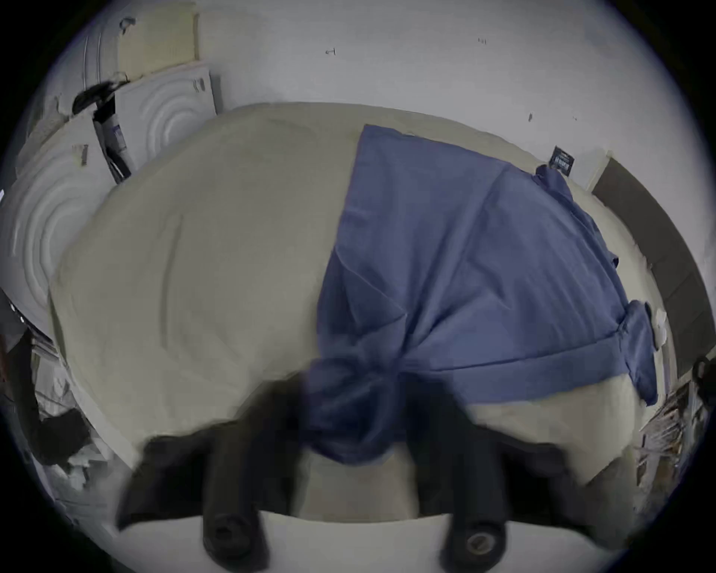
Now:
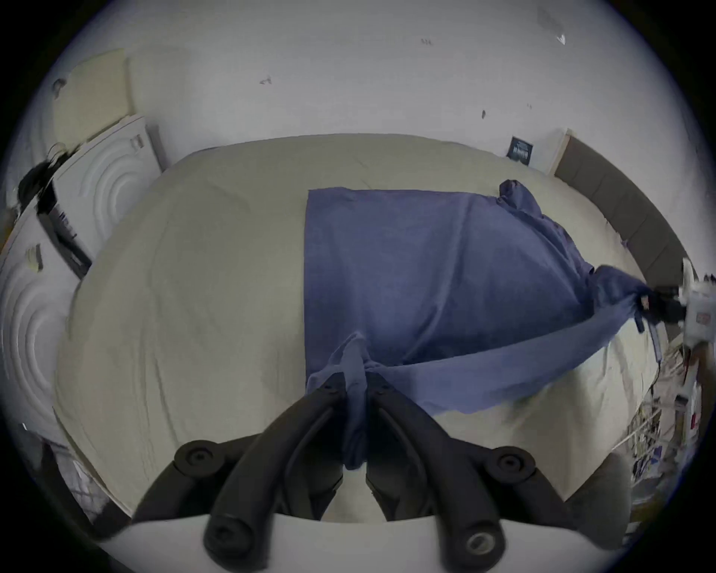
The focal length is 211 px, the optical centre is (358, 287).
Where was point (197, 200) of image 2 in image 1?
[255, 126]
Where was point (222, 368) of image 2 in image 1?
[253, 211]
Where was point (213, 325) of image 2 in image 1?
[255, 186]
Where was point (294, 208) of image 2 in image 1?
[348, 135]
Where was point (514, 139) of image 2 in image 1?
[556, 149]
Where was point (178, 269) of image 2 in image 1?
[230, 159]
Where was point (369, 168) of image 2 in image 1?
[417, 129]
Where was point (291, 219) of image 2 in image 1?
[345, 140]
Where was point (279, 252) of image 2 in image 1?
[332, 153]
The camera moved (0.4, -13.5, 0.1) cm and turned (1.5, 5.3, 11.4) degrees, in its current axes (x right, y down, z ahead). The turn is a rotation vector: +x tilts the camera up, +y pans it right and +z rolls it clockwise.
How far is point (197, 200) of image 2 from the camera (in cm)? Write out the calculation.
Match in image 1: (255, 126)
Lens distortion: too large to triangulate
Depth by eye ≈ 37.8 cm
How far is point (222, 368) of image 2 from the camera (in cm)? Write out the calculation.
Match in image 1: (253, 211)
Lens distortion: too large to triangulate
Depth by eye ≈ 18.4 cm
